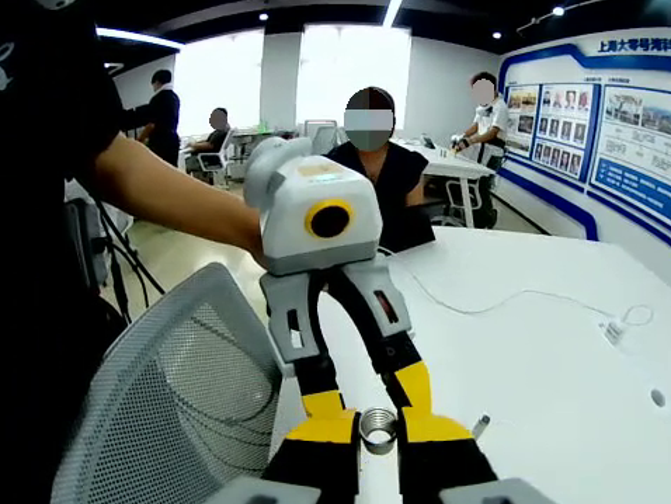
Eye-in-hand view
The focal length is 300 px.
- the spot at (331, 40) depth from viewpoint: 12.5 feet
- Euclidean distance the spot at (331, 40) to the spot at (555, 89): 10.8 feet
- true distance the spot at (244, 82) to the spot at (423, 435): 17.0 feet
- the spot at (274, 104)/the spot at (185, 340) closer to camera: the spot at (185, 340)
